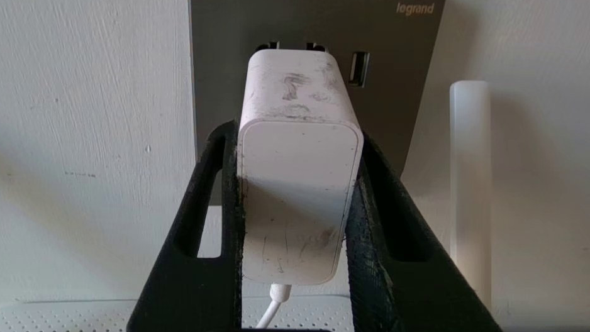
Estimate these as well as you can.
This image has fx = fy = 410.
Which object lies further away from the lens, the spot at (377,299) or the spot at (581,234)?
The spot at (581,234)
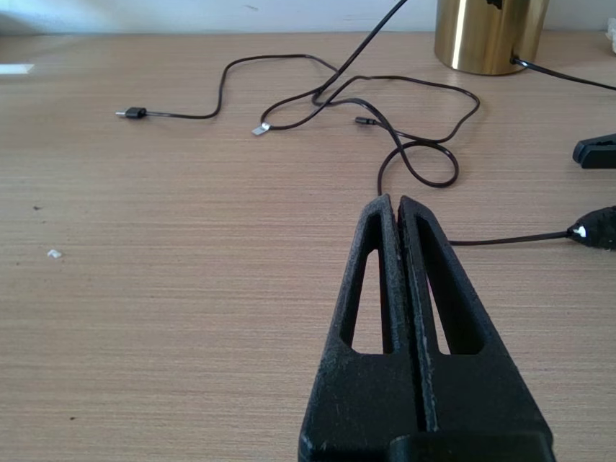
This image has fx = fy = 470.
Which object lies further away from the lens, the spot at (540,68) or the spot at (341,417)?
The spot at (540,68)
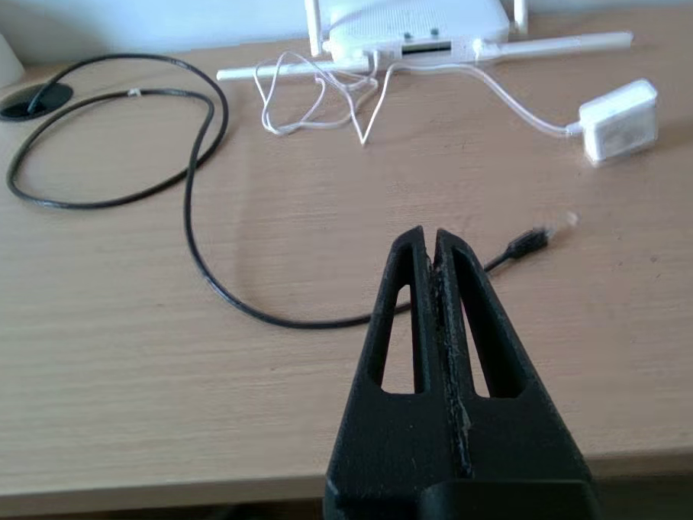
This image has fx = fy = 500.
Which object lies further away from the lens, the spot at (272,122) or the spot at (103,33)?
The spot at (103,33)
